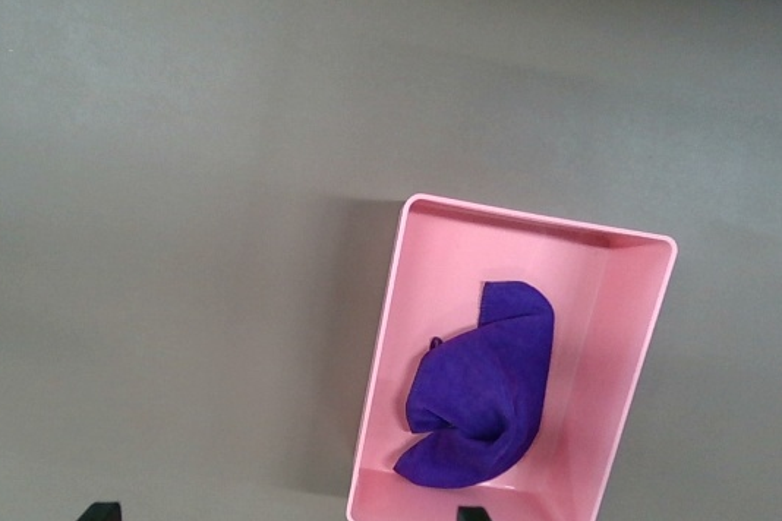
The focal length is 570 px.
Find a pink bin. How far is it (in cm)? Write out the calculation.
Pixel: (601, 274)
Opposite edges: (375, 355), (630, 403)
Size in the image = sqrt((630 - 375)^2 + (403 - 355)^2) = 259 px
True size ≈ 25.1 cm
Depth = focal length * true size / size in the image = 570 * 25.1 / 259 = 55.2 cm
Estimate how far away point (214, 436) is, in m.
0.64
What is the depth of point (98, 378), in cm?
62.5
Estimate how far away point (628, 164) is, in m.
0.57
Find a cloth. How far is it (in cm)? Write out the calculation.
Pixel: (481, 382)
Opposite edges: (460, 486), (496, 283)
Size in the image = sqrt((496 - 460)^2 + (486 - 283)^2) = 206 px
True size ≈ 22.5 cm
Depth = focal length * true size / size in the image = 570 * 22.5 / 206 = 62.3 cm
